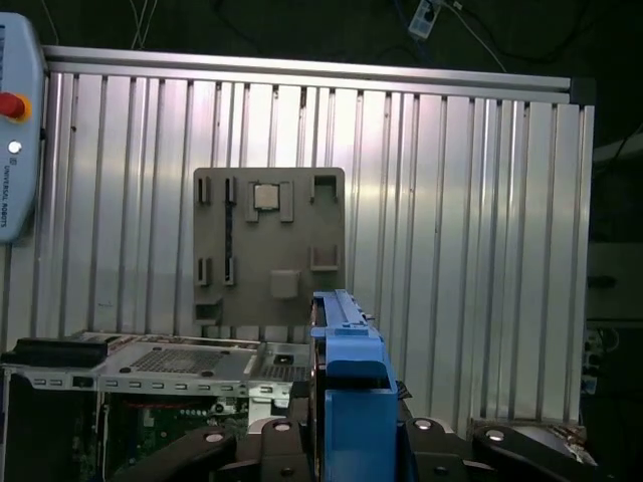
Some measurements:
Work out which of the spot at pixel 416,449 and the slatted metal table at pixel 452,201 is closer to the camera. the spot at pixel 416,449
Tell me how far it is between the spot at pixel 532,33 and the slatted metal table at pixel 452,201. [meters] about 1.250 meters
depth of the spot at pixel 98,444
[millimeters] about 462 millimeters
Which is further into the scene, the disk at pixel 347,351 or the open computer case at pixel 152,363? the open computer case
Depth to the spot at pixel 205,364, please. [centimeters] about 43.0 centimeters
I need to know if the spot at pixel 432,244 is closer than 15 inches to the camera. no
